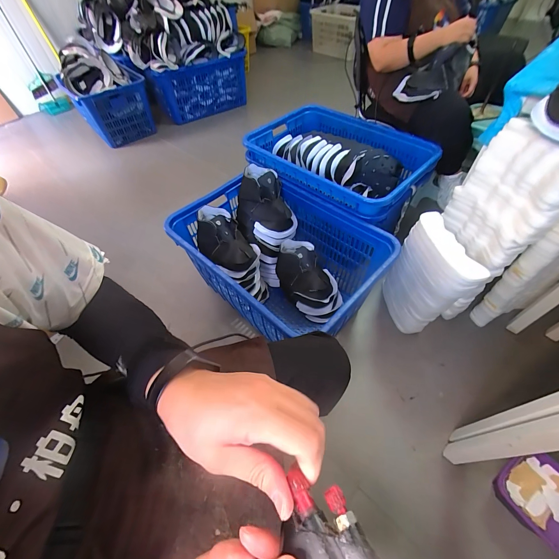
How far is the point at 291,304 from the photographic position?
3.835 feet

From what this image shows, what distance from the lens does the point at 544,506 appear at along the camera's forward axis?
0.732 metres

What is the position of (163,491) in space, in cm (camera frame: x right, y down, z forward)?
(-14.2, 26.0, 33.4)

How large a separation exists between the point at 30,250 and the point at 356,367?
39.85 inches

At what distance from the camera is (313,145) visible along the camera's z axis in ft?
4.179

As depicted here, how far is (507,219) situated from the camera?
80.8cm

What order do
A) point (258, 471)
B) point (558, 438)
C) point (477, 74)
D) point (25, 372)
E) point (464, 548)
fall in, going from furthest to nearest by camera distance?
point (477, 74) > point (464, 548) > point (558, 438) > point (25, 372) > point (258, 471)

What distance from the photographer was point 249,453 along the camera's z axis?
20.5 cm

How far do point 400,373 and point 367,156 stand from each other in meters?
0.921

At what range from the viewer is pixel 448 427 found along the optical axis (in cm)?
90.5

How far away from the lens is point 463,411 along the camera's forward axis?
93.6 cm

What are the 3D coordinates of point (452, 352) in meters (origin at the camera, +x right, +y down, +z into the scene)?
(0.691, 0.290, 1.088)

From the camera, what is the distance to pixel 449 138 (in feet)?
4.195

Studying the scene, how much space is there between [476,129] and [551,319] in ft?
2.850

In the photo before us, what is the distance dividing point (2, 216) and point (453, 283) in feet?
3.081

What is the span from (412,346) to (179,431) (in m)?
1.078

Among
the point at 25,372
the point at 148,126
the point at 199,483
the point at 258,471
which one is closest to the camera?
the point at 258,471

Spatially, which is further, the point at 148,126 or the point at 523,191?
the point at 148,126

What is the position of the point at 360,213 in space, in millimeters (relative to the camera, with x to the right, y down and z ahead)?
(299, -243, 1002)

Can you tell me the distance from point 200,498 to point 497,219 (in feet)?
3.391

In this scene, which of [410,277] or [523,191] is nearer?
[523,191]

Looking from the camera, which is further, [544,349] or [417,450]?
[544,349]

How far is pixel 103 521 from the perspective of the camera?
0.294m
